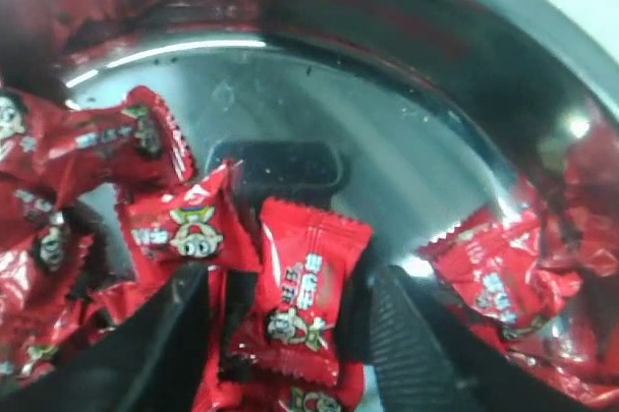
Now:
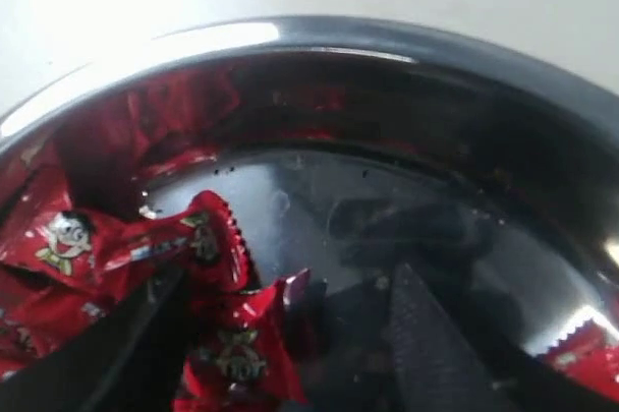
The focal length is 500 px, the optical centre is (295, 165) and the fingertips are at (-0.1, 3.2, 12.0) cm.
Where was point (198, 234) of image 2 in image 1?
[141, 125]
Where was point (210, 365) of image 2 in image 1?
[165, 246]
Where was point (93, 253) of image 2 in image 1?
[27, 136]
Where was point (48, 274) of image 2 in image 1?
out of view
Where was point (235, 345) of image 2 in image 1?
[191, 224]
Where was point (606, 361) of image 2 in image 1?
[502, 231]
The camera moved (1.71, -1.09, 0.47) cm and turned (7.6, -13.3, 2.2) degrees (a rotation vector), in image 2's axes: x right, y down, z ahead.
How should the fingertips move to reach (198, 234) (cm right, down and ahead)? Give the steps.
Same point in image 1: (141, 125)
Lens distortion: small
Without the rotation = (141, 125) rotated by (-7.6, 13.3, -2.2) degrees = (262, 196)
Parallax in x = 262 - 198 = 64 px
Pixels from centre = 262 - 295 = -33 px
Depth = (focal length · move right - pixels from centre · move ahead) / parallax = (500 · 1.71 - (-33) · 0.47) / 64 = (855 - (-15.51)) / 64 = 870.51 / 64 = 13.6 cm
Right of the camera = (x - centre x) · depth / focal length = (198 - 295) · 13.6 / 500 = -2.6 cm
Down from the camera = (y - centre y) · depth / focal length = (234 - 165) · 13.6 / 500 = 1.9 cm
Offset = (right, down, depth) - fingertips = (-2.6, 1.9, 13.6) - (-0.1, 3.2, 12.0) = (-2.5, -1.3, 1.6) cm
Is that point where the fingertips would close? no
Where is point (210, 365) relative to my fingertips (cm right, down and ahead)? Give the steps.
Same point in image 1: (165, 246)
Lens distortion: small
Without the rotation = (165, 246) rotated by (-7.6, 13.3, -2.2) degrees = (286, 315)
Parallax in x = 286 - 210 = 76 px
Pixels from centre = 286 - 295 = -9 px
Depth = (focal length · move right - pixels from centre · move ahead) / parallax = (500 · 1.71 - (-9) · 0.47) / 76 = (855 - (-4.23)) / 76 = 859.23 / 76 = 11.3 cm
Right of the camera = (x - centre x) · depth / focal length = (210 - 295) · 11.3 / 500 = -1.9 cm
Down from the camera = (y - centre y) · depth / focal length = (365 - 165) · 11.3 / 500 = 4.5 cm
Offset = (right, down, depth) - fingertips = (-1.9, 4.5, 11.3) - (-0.1, 3.2, 12.0) = (-1.8, 1.3, -0.7) cm
Is that point where the fingertips would close? maybe
